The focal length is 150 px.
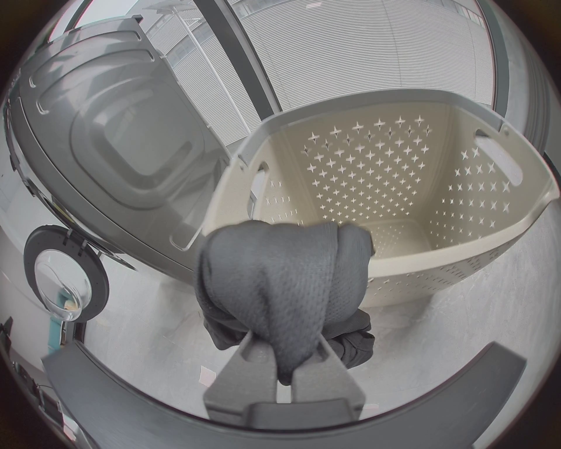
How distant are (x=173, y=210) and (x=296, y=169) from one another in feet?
0.845

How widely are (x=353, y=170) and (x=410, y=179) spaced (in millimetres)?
139

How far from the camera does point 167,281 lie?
0.623 meters

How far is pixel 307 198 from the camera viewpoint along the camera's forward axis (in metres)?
0.346

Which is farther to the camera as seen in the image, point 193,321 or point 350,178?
point 193,321

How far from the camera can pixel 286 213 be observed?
278mm

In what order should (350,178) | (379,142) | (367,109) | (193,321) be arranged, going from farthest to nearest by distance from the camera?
(193,321) > (350,178) > (379,142) > (367,109)

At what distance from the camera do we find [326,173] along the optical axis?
0.976 ft

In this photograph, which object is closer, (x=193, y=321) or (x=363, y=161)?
(x=363, y=161)

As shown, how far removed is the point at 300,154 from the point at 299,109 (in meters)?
0.083

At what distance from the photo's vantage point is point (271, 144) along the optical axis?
0.237 meters

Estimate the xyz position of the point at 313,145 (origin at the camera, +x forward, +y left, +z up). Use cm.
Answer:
(25.4, -6.1, 14.2)

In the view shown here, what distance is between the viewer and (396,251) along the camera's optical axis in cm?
33.9

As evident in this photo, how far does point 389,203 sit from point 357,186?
0.112m

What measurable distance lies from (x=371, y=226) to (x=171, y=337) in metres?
0.832

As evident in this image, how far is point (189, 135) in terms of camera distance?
0.303m

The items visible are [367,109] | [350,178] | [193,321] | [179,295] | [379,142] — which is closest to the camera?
[367,109]

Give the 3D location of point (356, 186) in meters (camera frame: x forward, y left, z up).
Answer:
(0.315, -0.170, 0.084)

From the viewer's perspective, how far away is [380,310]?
0.922 ft

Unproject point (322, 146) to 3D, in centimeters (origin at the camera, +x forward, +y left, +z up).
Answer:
(25.5, -7.7, 14.1)

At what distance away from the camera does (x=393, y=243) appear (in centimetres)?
35.3

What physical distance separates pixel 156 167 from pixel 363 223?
0.527m
